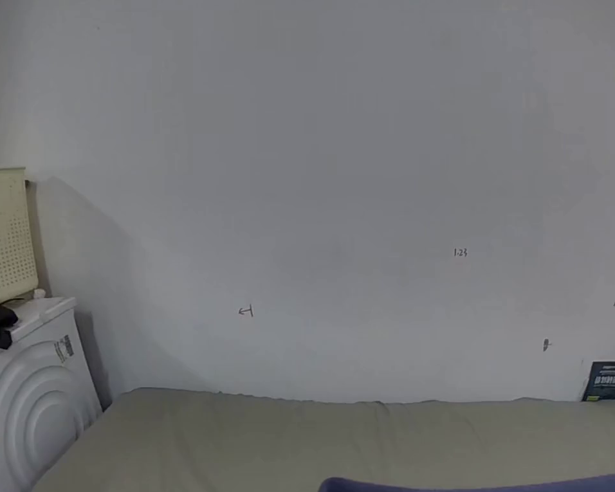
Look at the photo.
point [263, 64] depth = 99.8 centimeters
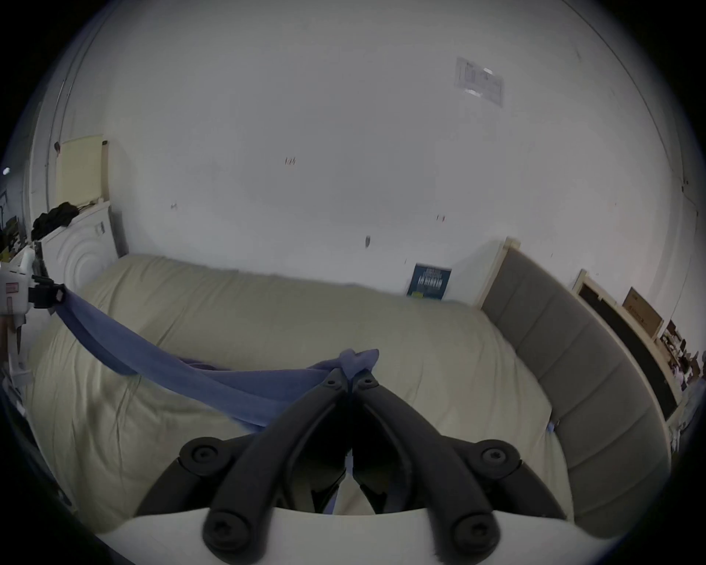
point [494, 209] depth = 71.2 centimeters
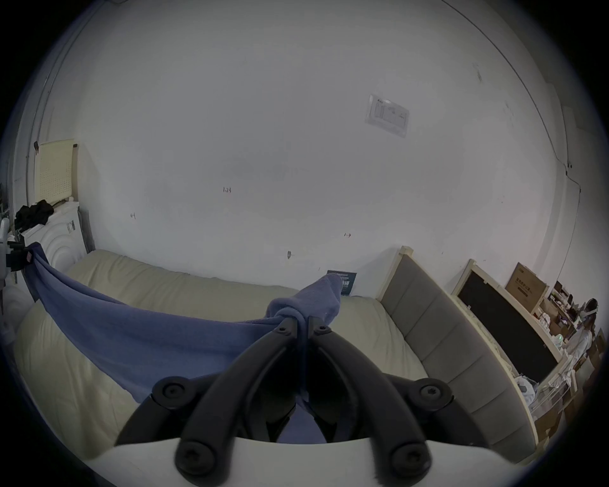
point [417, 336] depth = 59.7 centimeters
